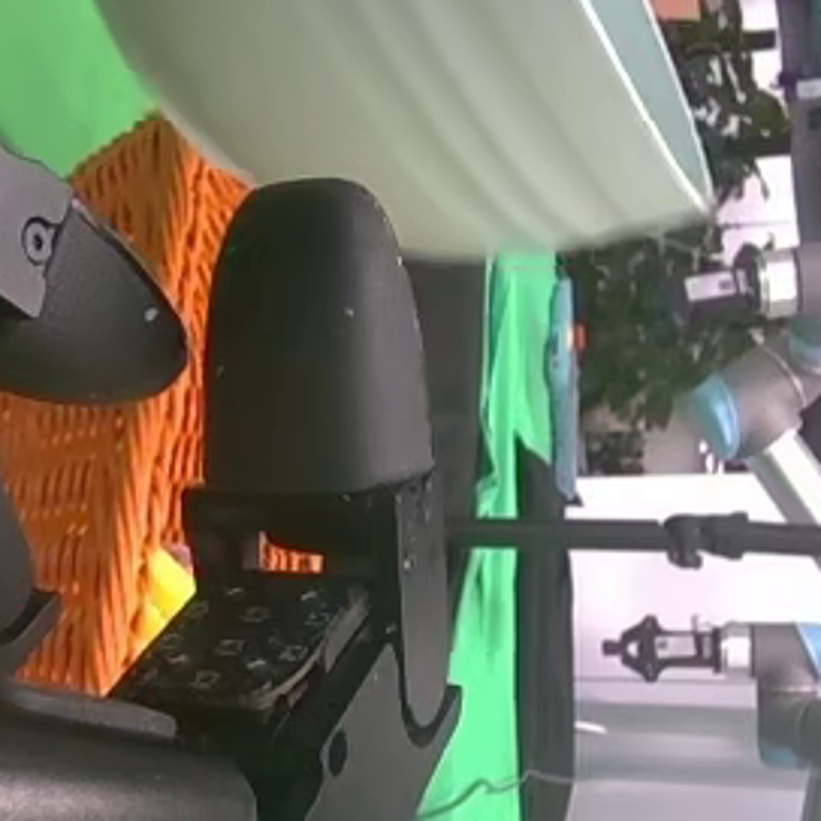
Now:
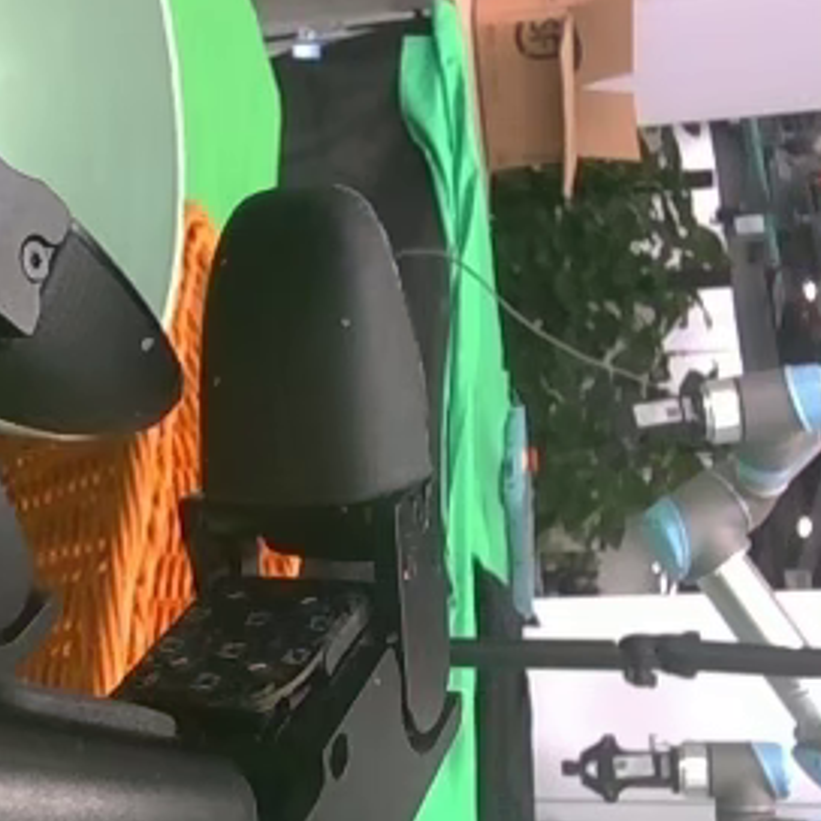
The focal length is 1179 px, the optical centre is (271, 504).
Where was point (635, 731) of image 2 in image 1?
[677, 612]
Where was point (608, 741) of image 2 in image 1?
[650, 621]
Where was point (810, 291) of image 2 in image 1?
out of view
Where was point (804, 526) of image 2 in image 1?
out of view
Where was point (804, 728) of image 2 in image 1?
out of view
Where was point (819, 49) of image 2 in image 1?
out of view
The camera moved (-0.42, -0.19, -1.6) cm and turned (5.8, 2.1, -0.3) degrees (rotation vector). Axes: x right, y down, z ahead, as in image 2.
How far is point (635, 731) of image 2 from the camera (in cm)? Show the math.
Match in image 1: (677, 612)
Lens distortion: small
With the camera's turn undone = (677, 612) rotated by (-5.8, -2.1, 0.3) degrees = (634, 734)
Parallax in y = 734 − 731 = 3 px, too small to triangulate
Depth ≈ 179.7 cm
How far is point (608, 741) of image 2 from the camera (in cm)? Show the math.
Match in image 1: (650, 621)
Lens distortion: small
With the camera's turn undone = (650, 621) rotated by (-5.8, -2.1, 0.3) degrees = (607, 743)
Parallax in y = 743 − 741 = 2 px, too small to triangulate
Depth ≈ 146.6 cm
